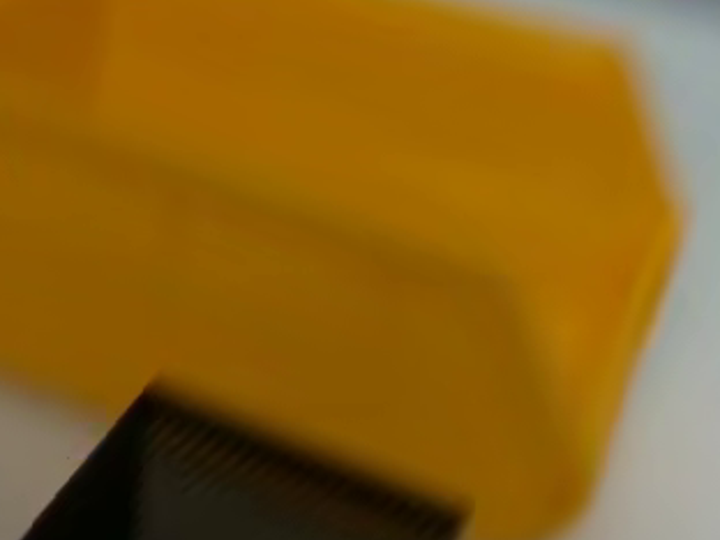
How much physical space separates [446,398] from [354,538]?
0.311 feet

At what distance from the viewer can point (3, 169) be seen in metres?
0.392

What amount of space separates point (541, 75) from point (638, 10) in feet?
1.082

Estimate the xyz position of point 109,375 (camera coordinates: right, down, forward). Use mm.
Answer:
(-78, 33, 432)

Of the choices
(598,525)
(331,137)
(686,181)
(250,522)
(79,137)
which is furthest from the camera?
(686,181)

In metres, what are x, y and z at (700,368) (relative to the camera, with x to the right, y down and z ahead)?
(0.120, 0.035, 0.515)

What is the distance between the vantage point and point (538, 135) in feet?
1.554

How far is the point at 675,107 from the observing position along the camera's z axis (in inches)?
26.80

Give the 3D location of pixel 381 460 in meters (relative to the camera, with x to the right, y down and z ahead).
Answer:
(0.006, 0.055, 0.410)

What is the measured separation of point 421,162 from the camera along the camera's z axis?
49.2cm

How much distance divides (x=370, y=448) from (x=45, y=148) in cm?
12.7

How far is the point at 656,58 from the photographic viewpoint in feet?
2.368

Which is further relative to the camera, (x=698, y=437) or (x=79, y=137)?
(x=698, y=437)

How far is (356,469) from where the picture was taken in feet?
0.947

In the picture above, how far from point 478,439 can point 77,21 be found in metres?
0.210

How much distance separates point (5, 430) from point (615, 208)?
0.695 ft

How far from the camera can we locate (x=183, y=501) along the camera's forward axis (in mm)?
307

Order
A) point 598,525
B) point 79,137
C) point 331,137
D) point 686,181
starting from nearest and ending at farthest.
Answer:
point 79,137, point 598,525, point 331,137, point 686,181

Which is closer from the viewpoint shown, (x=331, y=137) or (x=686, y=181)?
(x=331, y=137)

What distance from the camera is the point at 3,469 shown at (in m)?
0.418

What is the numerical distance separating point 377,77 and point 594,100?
0.240 ft

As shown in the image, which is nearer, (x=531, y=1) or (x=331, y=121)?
(x=331, y=121)

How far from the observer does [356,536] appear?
0.294m
